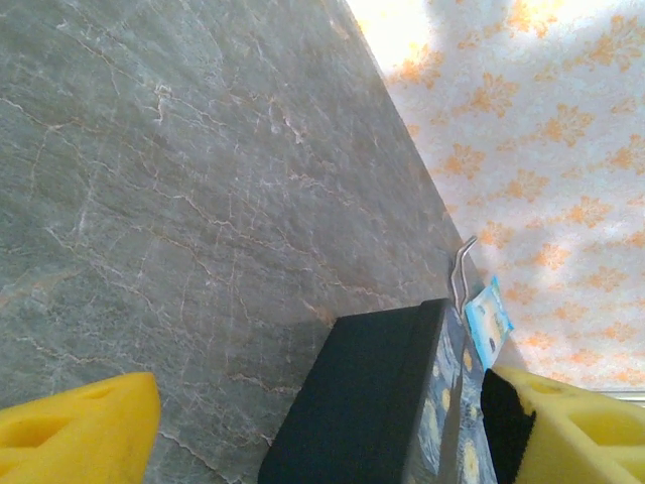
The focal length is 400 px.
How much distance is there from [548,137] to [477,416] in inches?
15.82

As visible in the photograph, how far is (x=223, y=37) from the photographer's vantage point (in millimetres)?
236

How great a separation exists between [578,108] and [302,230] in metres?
0.400

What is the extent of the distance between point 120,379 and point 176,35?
7.28 inches

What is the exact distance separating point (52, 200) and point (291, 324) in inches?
5.29

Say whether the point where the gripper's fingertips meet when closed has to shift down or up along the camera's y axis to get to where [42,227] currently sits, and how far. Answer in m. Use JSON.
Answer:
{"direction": "up", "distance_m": 0.040}

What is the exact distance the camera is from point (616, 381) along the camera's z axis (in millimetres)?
775

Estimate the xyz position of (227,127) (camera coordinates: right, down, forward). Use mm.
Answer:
(-50, -64, 221)

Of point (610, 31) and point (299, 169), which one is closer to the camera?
point (299, 169)

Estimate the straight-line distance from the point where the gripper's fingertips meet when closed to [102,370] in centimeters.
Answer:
9.0

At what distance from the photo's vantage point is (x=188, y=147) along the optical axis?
19.5 cm

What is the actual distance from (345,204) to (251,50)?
127 mm

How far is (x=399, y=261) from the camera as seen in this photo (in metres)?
0.375

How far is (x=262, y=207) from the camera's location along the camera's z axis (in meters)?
0.230

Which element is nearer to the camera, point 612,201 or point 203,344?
point 203,344

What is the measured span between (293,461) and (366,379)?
5.1cm

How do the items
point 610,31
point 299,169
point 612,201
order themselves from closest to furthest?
point 299,169 < point 610,31 < point 612,201

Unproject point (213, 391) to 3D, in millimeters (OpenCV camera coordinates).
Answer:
(-46, 66, 175)

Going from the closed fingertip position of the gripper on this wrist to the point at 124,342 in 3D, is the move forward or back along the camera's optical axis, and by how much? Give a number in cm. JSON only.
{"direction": "forward", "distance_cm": 5.4}

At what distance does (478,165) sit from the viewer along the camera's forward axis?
0.539 metres

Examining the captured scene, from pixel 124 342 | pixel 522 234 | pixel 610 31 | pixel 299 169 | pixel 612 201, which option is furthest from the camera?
pixel 522 234

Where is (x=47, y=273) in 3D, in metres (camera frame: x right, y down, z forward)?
(-0.091, 0.010, 0.132)

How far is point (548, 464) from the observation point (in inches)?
2.67

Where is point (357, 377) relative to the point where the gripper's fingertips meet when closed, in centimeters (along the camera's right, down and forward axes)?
(1.9, 3.5, 11.3)

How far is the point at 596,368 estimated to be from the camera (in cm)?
76.5

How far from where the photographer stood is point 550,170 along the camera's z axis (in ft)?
1.698

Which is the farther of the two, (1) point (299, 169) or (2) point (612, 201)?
(2) point (612, 201)
